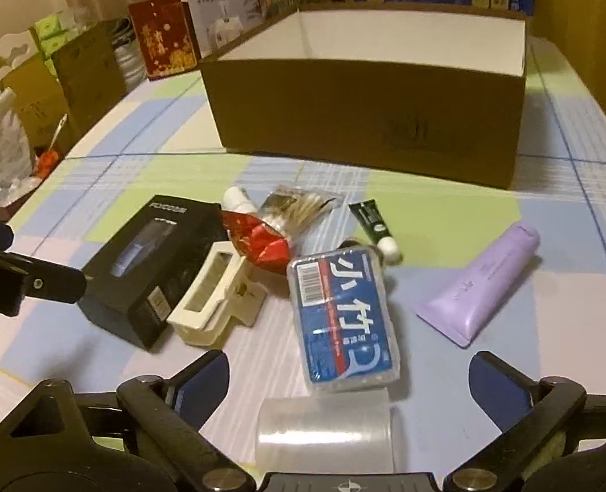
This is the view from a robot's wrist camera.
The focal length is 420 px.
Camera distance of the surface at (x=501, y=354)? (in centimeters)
The surface at (x=501, y=354) sits about 25.0 cm away.

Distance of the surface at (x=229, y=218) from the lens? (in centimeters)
Roughly 31.0 cm from the viewpoint.

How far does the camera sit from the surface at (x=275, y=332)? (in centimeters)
The camera is 29.8 cm from the surface at (x=275, y=332).

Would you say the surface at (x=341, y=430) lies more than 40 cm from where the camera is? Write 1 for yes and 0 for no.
0

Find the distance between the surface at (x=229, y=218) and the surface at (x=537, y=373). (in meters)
Approximately 0.238 m.

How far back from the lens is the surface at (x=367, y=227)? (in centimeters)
Close to 35.1 cm.

